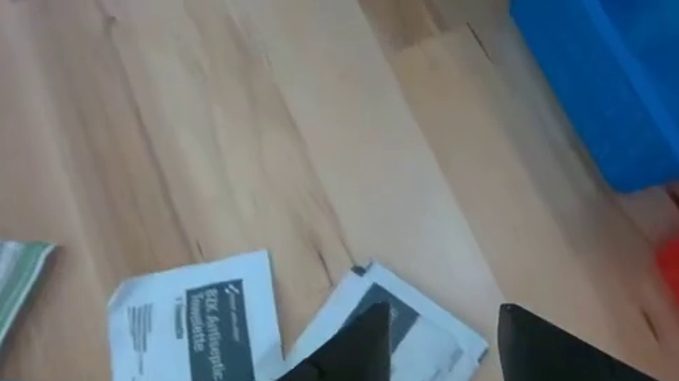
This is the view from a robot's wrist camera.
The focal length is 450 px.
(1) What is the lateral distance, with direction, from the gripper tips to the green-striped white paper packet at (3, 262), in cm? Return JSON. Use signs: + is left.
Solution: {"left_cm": 15.5}
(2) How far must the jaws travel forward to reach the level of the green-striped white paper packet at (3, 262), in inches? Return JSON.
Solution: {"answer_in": 1.9}
